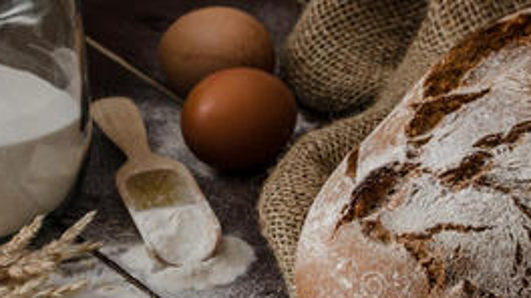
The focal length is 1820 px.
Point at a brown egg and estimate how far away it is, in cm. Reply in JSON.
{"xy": [214, 45], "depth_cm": 89.2}
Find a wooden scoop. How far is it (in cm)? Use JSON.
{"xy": [157, 190], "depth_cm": 82.3}
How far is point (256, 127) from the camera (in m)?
0.837
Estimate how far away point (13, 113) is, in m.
0.747
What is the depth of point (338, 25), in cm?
90.9
